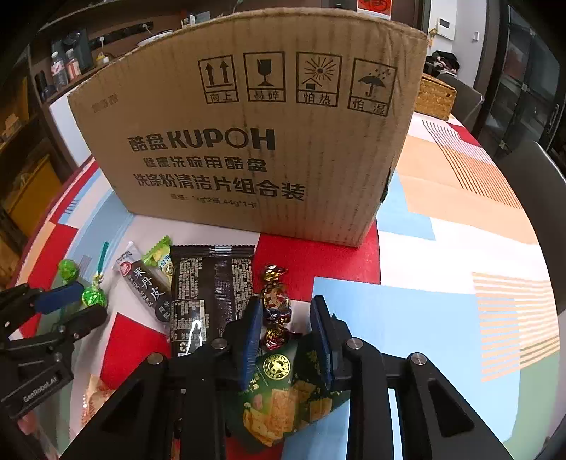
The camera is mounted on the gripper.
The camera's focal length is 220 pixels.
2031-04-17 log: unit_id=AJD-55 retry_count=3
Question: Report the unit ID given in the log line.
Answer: The unit ID is AJD-55.

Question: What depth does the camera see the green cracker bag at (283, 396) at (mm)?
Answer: 90 mm

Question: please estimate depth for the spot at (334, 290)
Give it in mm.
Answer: 147 mm

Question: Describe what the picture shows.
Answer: A black gripper reaches over a table with a colourful patterned surface, where several snack packets and wrapped candies lie in front of a big printed carton.

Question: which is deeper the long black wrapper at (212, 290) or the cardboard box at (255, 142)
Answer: the long black wrapper

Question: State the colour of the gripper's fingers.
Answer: The gripper's fingers are black.

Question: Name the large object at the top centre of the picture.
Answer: It is a cardboard box with printed symbols and writing on it.

